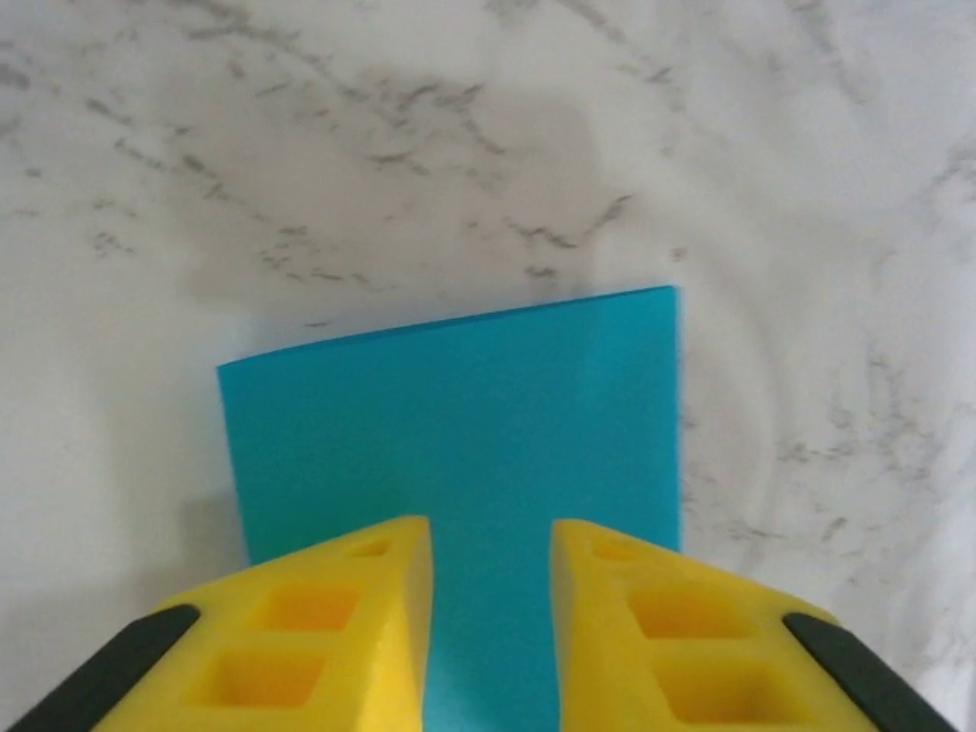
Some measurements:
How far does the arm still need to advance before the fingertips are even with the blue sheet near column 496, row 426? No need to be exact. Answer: Roughly 0.02 m
